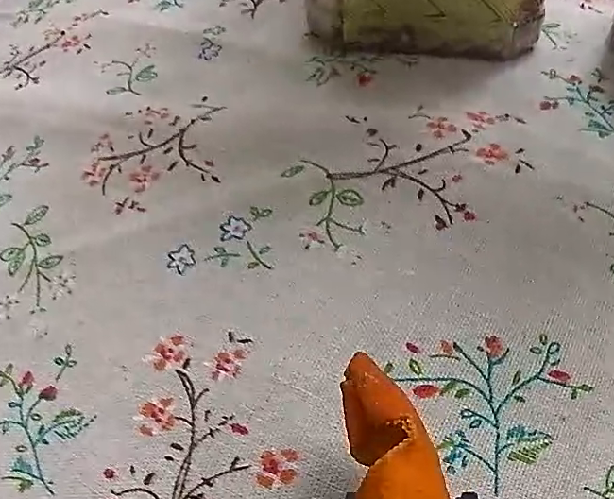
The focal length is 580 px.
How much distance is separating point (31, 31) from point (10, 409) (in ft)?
0.691

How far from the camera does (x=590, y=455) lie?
0.412 feet

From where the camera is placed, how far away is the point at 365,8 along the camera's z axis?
0.679 ft

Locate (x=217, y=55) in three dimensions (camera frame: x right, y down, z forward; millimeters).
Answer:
(-38, -80, 229)

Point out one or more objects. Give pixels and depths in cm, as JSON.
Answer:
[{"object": "flowered tablecloth", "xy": [37, 177], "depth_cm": 20.3}]

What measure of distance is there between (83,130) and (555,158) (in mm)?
171

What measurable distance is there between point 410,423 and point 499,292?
0.062 metres

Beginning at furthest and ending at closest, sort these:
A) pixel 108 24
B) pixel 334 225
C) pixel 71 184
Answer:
pixel 108 24 → pixel 71 184 → pixel 334 225

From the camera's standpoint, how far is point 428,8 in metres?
0.201

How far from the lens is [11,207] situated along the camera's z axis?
0.644ft

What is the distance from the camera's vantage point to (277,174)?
0.612 feet

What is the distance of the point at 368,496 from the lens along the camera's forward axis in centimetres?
9.9

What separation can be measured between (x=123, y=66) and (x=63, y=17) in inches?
3.03

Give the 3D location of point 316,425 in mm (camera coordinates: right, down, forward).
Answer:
(2, 43, 139)

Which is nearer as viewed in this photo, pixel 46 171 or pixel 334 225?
pixel 334 225

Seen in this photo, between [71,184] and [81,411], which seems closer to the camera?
[81,411]

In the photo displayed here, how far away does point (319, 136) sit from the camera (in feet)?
0.636

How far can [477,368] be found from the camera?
14.3cm
